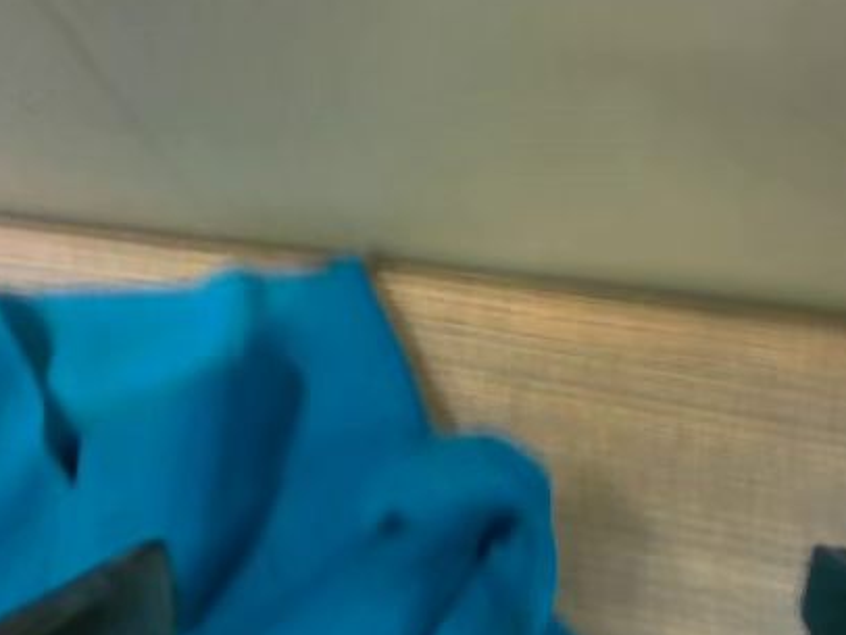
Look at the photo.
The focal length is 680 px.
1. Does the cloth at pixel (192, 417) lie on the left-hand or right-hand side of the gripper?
Left.
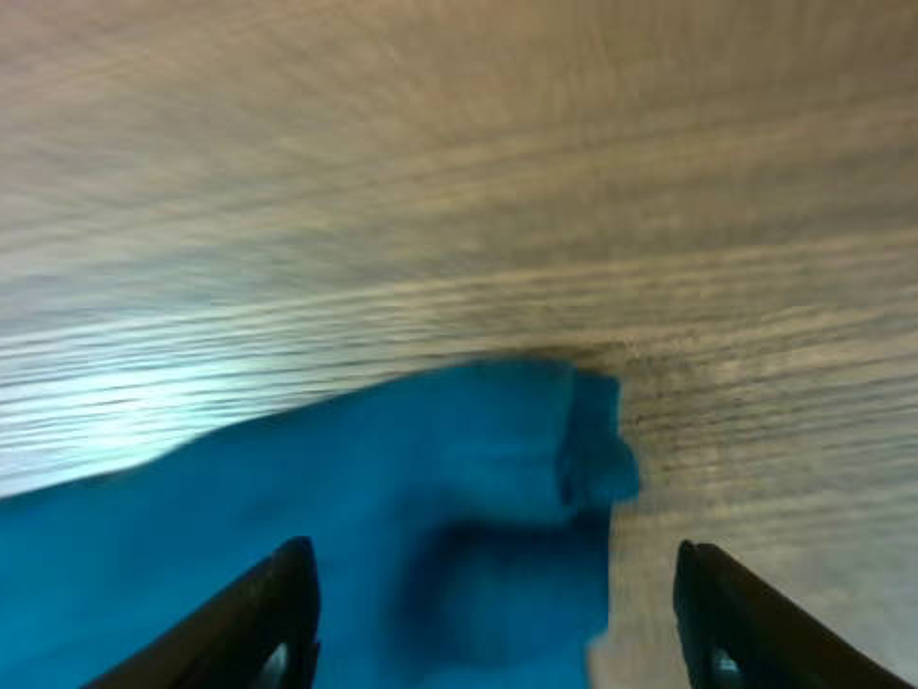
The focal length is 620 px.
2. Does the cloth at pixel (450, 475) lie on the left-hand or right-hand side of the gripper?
Left.
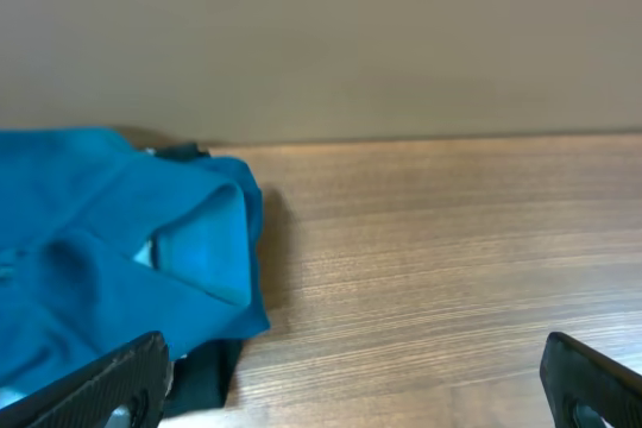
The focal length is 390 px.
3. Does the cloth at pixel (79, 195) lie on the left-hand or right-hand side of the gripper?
Left.
